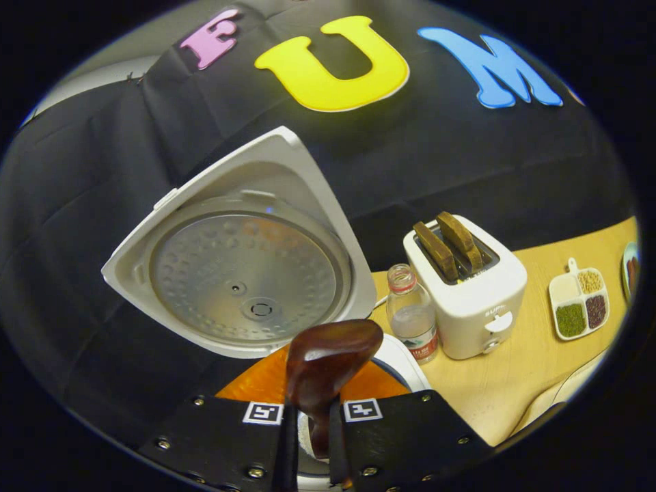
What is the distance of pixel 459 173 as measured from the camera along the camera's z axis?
0.39 meters

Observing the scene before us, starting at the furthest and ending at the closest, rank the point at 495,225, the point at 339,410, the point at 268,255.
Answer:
1. the point at 495,225
2. the point at 268,255
3. the point at 339,410

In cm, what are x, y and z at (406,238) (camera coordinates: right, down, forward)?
(13.9, -1.5, 37.1)

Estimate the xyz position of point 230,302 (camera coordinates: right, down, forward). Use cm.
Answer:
(-8.9, 5.9, 18.3)

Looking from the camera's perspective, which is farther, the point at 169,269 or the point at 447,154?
the point at 447,154

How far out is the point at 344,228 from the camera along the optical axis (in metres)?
0.15

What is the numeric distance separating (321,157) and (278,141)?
1.297ft

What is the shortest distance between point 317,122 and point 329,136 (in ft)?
0.15

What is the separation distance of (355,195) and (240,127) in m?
0.37

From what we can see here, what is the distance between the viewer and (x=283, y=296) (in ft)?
0.62

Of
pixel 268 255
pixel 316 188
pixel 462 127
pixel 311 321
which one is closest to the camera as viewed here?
pixel 316 188

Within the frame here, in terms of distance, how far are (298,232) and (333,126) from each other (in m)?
0.39

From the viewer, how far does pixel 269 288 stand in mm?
181

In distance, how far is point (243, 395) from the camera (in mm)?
69

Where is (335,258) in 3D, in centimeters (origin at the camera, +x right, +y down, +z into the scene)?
(0.6, 1.1, 17.4)

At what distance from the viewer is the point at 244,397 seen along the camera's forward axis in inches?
2.69

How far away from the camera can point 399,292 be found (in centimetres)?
22.7

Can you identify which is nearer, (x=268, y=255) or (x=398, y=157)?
(x=268, y=255)

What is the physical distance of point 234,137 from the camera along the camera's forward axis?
0.50 m

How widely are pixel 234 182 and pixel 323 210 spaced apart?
2.44 inches

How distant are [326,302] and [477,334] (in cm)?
20.8

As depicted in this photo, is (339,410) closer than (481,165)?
Yes

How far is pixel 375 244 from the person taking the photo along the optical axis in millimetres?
566
